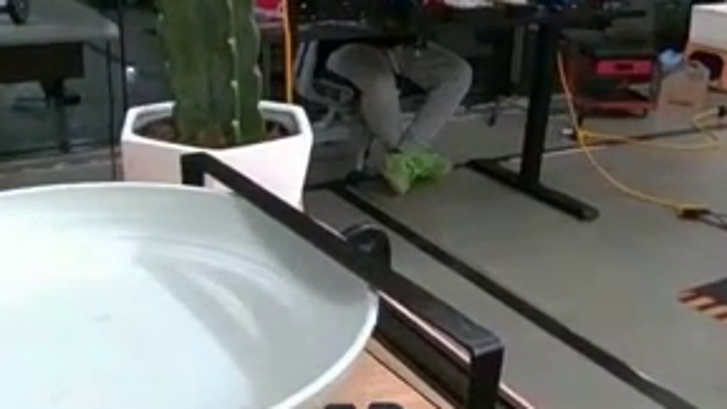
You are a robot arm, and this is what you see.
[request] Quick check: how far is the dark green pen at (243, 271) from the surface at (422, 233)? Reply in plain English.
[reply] The camera can't see the dark green pen from here.
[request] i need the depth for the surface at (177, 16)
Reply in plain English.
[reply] The camera is 0.54 meters from the surface at (177, 16).
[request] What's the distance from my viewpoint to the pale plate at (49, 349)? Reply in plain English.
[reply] Its depth is about 0.26 meters.
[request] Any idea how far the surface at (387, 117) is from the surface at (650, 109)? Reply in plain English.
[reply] That's roughly 1.97 meters.
